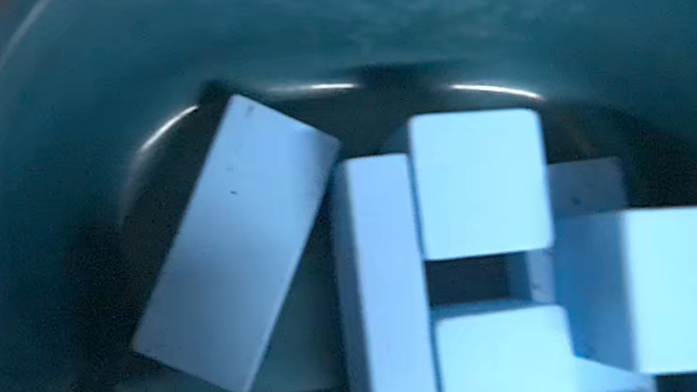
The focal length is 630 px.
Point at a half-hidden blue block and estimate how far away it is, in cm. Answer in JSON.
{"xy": [266, 175], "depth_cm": 14.7}
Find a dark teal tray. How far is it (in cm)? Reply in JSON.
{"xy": [364, 4], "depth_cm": 13.6}
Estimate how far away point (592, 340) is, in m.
0.137
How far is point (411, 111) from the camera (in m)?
0.169
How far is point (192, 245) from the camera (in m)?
0.144
